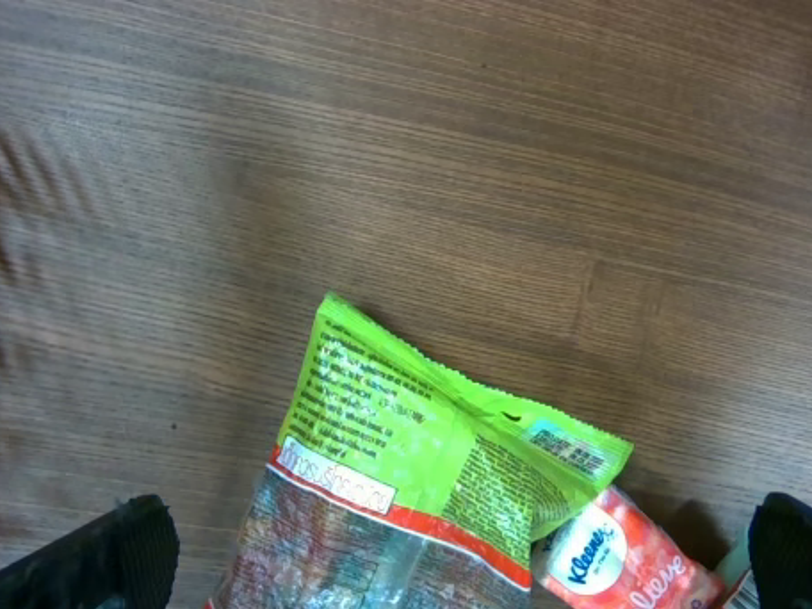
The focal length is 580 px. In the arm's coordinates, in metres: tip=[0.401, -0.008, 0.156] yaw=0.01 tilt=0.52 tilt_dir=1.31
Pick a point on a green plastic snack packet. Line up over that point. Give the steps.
Green plastic snack packet: at (431, 470)
Where the gripper would land: (413, 422)
Offset right in the image ≈ 0.008 m
Offset up in the image ≈ -0.019 m
Image right, in the arm's axes = (cos(yaw), sin(yaw)) = (cos(0.01), sin(0.01)) = (1.000, 0.010)
Image up, in the arm's axes = (-sin(yaw), cos(yaw)) = (-0.010, 1.000)
Move = offset right · image right + offset up · image up = 0.008 · (1.000, 0.010) + (-0.019) · (-0.010, 1.000) = (0.008, -0.019) m
Target = tip + move = (0.401, -0.008) + (0.008, -0.019) = (0.409, -0.027) m
Distance to move = √(0.008² + (-0.019)²) = 0.021 m
Lined up already (within 0.02 m)? 0.021 ≥ 0.02, so no
